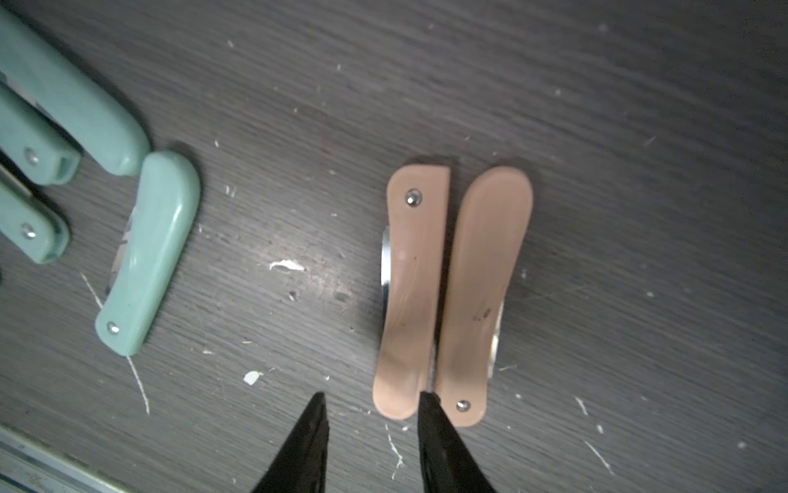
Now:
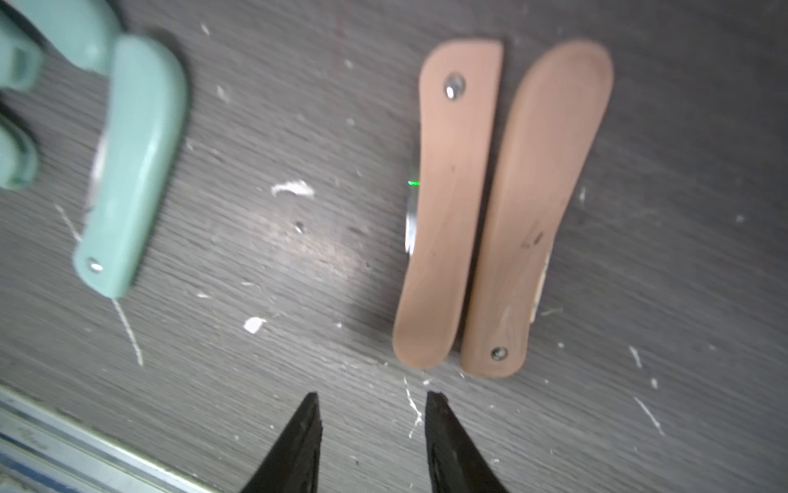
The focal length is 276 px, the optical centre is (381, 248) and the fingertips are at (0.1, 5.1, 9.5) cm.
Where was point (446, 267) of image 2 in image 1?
[414, 334]
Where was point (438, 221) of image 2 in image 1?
[405, 298]
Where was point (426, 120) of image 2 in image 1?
[393, 222]
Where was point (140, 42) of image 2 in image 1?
[164, 158]
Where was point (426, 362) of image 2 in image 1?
[403, 412]
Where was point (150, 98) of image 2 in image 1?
[170, 198]
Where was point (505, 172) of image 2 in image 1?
[457, 261]
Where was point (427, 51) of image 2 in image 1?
[392, 169]
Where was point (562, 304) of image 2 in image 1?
[516, 361]
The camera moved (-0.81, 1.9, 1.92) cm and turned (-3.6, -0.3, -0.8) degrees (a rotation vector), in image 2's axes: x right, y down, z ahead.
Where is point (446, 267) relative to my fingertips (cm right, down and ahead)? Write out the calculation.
Match in image 1: (414, 334)
Lens distortion: small, but non-square pixels can throw off triangulation
Depth ≈ 9.2 cm
Right of the camera = (x - centre x) × depth / focal length = (446 - 381) × 9.2 / 276 = 2.2 cm
Down from the camera = (y - centre y) × depth / focal length = (267 - 248) × 9.2 / 276 = 0.6 cm
Offset = (right, down, depth) - fingertips = (2.2, 0.6, 9.2) - (0.1, 5.1, 9.5) = (2.1, -4.5, -0.3) cm
Between the fingers? no
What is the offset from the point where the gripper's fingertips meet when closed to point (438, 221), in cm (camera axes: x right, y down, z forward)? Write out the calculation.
Match in image 1: (405, 298)
Lens distortion: small, but non-square pixels can throw off triangulation
Depth ≈ 8.8 cm
Right of the camera = (x - centre x) × depth / focal length = (438 - 381) × 8.8 / 276 = 1.8 cm
Down from the camera = (y - centre y) × depth / focal length = (221 - 248) × 8.8 / 276 = -0.9 cm
Offset = (right, down, depth) - fingertips = (1.8, -0.9, 8.8) - (0.1, 5.1, 9.5) = (1.7, -6.0, -0.7) cm
Between the fingers? no
